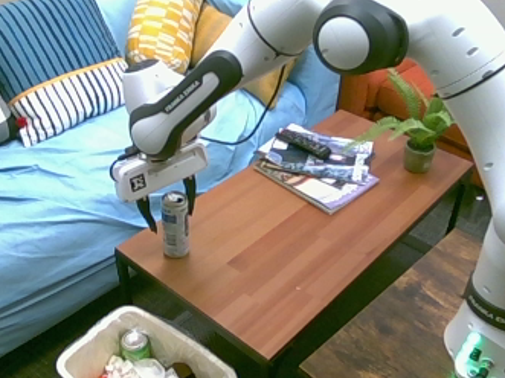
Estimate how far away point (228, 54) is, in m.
0.898
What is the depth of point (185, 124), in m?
0.968
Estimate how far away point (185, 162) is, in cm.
121.8
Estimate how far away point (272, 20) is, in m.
0.859
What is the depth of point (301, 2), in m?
0.830
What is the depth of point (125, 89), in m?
1.093
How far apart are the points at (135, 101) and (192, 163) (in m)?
0.200
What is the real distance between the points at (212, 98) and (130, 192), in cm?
33.0
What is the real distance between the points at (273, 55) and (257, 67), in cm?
3.2
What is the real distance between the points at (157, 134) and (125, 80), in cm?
16.0
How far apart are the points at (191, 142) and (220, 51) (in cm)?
31.9
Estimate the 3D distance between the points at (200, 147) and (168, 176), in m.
0.087
